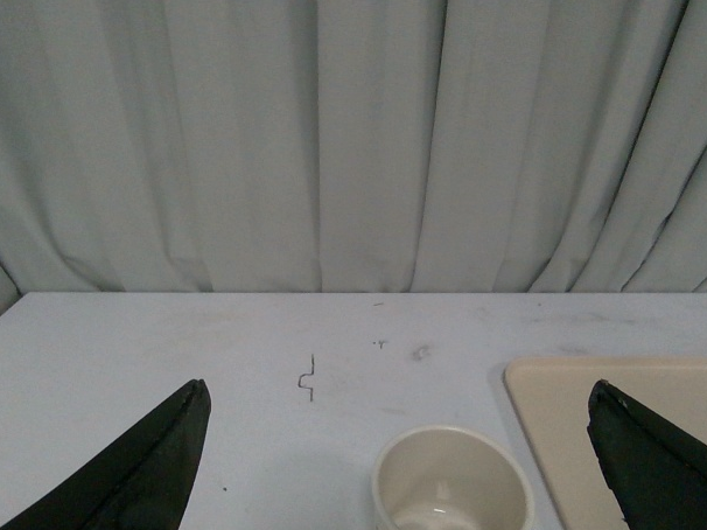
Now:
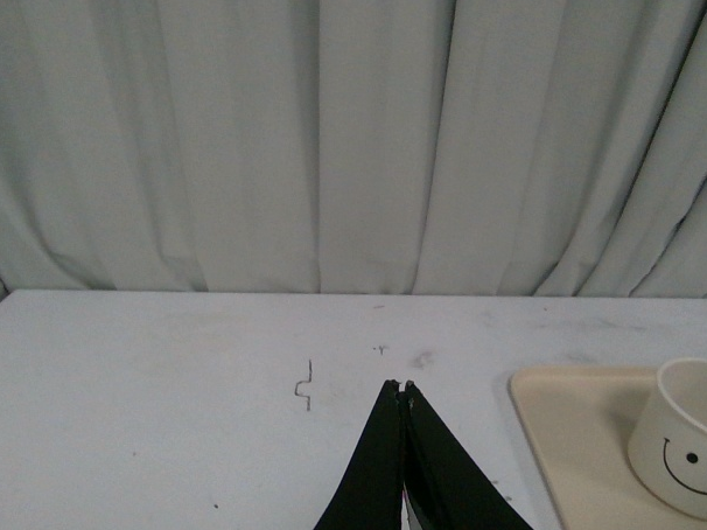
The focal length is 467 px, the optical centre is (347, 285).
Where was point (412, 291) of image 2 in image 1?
[410, 289]
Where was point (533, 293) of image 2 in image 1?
[527, 289]
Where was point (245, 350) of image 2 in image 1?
[250, 346]
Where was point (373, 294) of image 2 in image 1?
[373, 293]
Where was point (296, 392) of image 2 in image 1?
[300, 384]
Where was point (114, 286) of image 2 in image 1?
[124, 288]
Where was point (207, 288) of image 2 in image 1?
[212, 289]
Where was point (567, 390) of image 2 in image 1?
[560, 380]
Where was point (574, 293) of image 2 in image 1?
[567, 289]
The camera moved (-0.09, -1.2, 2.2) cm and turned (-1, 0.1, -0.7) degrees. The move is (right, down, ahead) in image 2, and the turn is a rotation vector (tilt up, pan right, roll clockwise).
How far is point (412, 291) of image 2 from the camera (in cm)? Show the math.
Match in image 1: (410, 289)
Lens distortion: small
Without the rotation = (410, 289) rotated by (1, -0.1, 0.7) degrees = (409, 282)
Parallax in y = 282 - 291 = -9 px, too small to triangulate
Depth ≈ 60.8 cm
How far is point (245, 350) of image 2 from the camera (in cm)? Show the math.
Match in image 1: (250, 346)
Lens distortion: small
Without the rotation = (250, 346) rotated by (1, -0.1, 0.7) degrees = (249, 337)
Parallax in y = 337 - 350 = -13 px
Pixels from centre = 337 - 285 = 52 px
Depth = (focal length × move down - pixels from centre × move ahead) / parallax = (467 × (-1.2) - 52 × 2.2) / (-13) = (-560.4 - 114.4) / (-13) = -674.8 / (-13) = 51.9 cm
